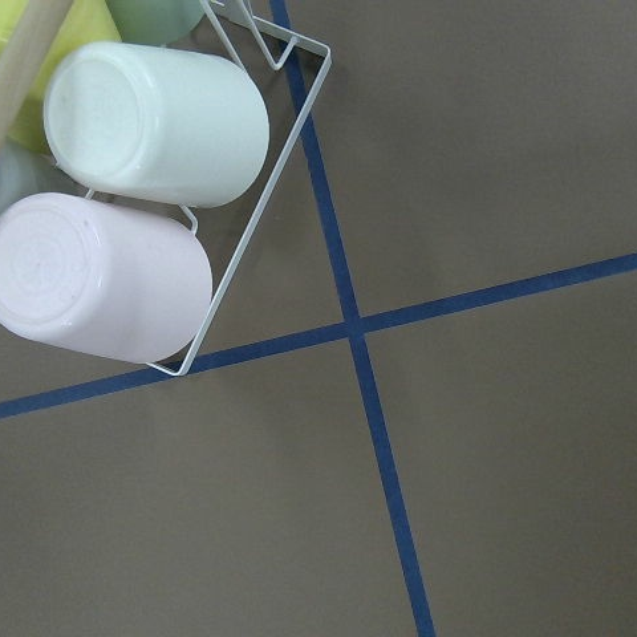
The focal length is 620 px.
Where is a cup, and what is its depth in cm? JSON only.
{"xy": [150, 122], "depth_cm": 24.1}
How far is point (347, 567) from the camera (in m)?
0.373
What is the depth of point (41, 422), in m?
0.397
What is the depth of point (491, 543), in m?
0.366
